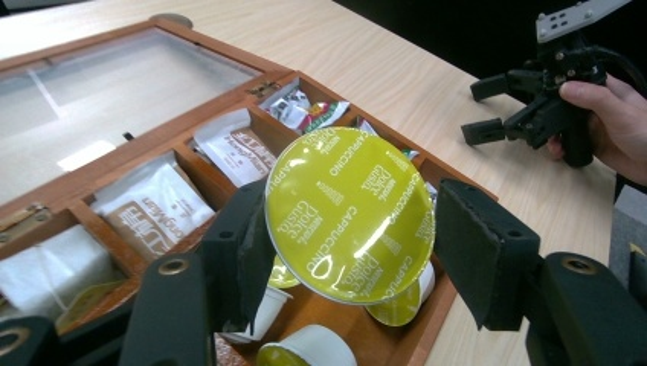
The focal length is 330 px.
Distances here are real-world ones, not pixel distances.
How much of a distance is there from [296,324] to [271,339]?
19 mm

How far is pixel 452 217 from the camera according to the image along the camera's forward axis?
3.55 inches

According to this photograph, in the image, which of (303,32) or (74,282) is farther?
(303,32)

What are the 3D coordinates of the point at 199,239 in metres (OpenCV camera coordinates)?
(-0.066, 0.029, 0.174)

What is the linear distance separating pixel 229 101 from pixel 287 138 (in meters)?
0.06

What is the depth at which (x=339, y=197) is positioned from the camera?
0.10 metres

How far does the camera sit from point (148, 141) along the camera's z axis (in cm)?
21.1

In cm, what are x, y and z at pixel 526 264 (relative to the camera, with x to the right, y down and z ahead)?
(4.3, 1.7, 7.0)

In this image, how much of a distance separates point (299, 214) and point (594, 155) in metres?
0.40

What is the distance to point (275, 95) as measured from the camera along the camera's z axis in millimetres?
268

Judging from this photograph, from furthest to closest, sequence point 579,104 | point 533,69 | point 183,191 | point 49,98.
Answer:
point 533,69
point 579,104
point 49,98
point 183,191

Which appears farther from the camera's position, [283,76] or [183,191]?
[283,76]

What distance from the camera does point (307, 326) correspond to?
17.3 centimetres

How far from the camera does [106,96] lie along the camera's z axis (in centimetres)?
28.9

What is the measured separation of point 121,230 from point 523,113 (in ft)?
1.14

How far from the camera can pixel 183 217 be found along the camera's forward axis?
0.20 meters

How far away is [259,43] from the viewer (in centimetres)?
40.3

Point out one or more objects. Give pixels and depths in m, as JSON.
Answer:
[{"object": "yellow-lidded capsule", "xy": [347, 214], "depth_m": 0.094}]
